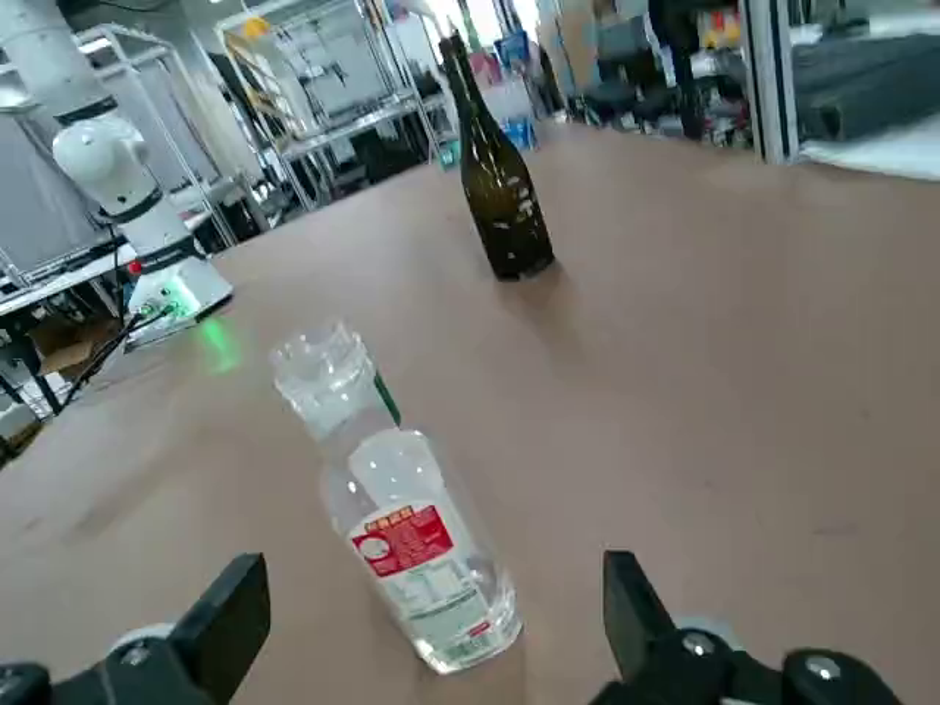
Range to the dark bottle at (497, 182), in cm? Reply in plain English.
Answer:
The depth of the dark bottle at (497, 182) is 69.2 cm.
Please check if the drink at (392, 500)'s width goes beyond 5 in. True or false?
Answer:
false
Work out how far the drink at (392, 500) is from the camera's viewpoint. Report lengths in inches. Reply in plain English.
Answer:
The depth of the drink at (392, 500) is 9.5 in.
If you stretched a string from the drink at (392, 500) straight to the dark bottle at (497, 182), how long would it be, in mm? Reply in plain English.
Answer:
The actual distance between the drink at (392, 500) and the dark bottle at (497, 182) is close to 530 mm.
